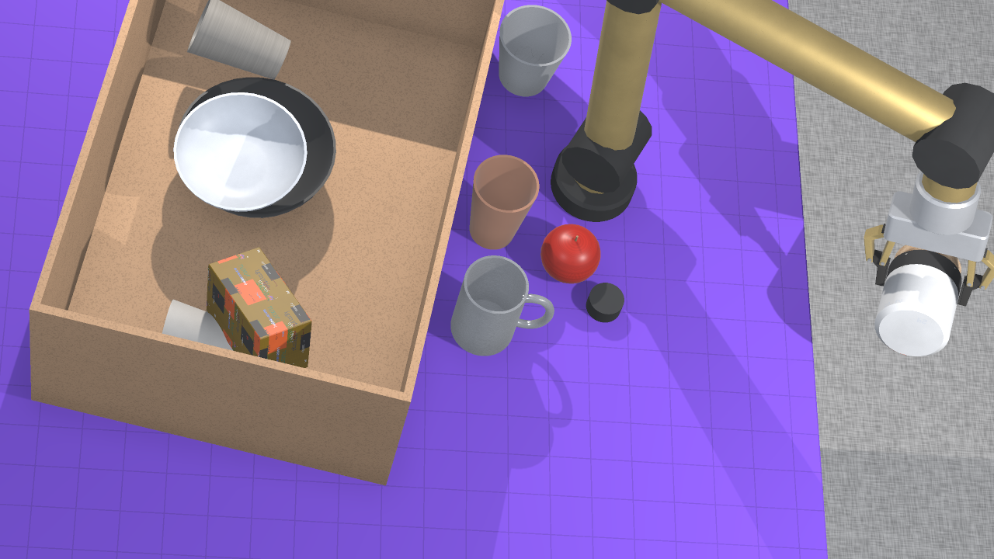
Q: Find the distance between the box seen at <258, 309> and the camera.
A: Roughly 2.65 m.
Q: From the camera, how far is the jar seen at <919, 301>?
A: Roughly 2.73 m.
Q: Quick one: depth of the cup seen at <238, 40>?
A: Roughly 2.84 m.
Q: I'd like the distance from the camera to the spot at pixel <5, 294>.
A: Roughly 2.78 m.
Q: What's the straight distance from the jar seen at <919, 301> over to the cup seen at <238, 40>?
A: Roughly 0.82 m.
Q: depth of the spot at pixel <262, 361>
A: Roughly 2.54 m.
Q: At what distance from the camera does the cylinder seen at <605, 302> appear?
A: Roughly 2.87 m.
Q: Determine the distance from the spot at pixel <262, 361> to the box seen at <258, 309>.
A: Roughly 0.12 m.
